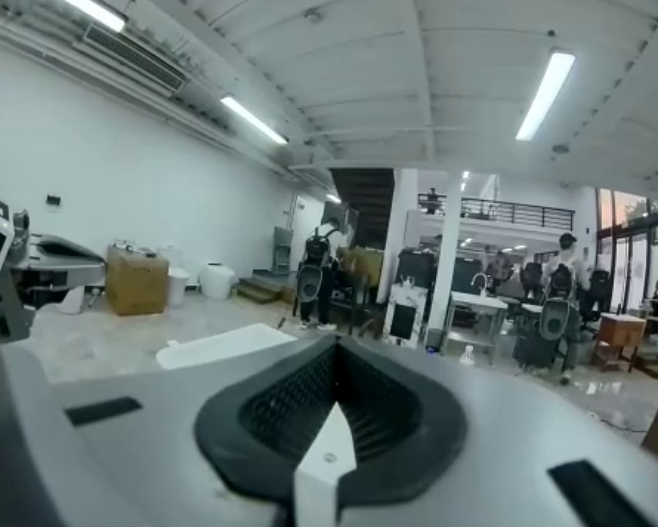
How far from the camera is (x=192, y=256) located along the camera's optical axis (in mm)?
3459

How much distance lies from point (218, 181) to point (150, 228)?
53.95 inches

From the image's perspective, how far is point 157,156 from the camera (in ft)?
8.262

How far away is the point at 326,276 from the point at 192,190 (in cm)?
255.5

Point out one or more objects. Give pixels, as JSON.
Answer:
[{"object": "bathtub", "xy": [226, 344]}]

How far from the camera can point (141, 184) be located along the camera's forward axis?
246.1 centimetres

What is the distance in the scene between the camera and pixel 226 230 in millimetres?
3914

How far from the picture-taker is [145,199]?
8.443 feet

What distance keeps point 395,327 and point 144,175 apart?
393.0 cm

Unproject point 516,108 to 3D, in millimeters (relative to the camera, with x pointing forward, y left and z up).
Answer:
(1369, -1757, 1394)

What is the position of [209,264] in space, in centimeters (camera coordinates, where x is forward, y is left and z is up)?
(376.7, 213.7, -5.0)

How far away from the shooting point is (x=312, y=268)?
2.653m

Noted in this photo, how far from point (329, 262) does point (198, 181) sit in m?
2.543

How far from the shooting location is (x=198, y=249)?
3527 mm

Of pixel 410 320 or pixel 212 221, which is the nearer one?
pixel 410 320

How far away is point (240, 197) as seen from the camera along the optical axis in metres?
3.975
